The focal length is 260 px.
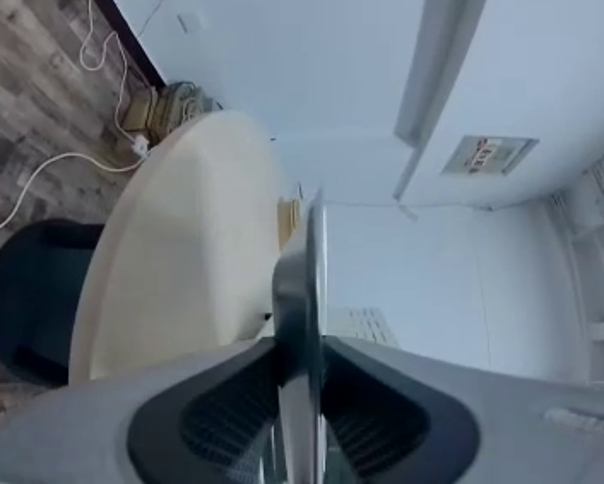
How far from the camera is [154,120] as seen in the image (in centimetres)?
100.1

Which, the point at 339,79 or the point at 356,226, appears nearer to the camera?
the point at 339,79

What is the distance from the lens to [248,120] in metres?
0.488

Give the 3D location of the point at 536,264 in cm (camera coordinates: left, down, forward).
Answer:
(-204.3, 24.9, 182.1)

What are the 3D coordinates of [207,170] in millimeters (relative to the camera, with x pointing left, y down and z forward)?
(126, -94, 323)

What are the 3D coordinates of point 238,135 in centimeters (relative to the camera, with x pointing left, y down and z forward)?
(11.5, -19.1, 43.5)

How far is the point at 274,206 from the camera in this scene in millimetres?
710

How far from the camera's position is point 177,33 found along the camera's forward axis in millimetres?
835

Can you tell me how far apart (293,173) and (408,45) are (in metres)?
1.122

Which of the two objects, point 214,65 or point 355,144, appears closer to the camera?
point 214,65

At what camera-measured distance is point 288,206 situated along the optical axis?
0.752 metres

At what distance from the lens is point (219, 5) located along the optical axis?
737 mm

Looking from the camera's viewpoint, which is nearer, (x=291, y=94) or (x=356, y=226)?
(x=291, y=94)

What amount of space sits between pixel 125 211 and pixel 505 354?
8.140ft

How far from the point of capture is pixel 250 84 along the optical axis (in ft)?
3.742

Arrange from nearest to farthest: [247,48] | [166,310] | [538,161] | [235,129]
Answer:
[166,310]
[235,129]
[247,48]
[538,161]

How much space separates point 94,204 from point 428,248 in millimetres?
2171

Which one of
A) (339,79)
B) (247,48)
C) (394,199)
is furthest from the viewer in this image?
(394,199)

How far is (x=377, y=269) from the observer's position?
1.977 m

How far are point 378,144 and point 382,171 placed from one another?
287 millimetres

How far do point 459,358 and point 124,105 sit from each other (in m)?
2.627

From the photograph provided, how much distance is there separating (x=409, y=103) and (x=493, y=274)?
1.577 metres

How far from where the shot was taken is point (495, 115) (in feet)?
3.498
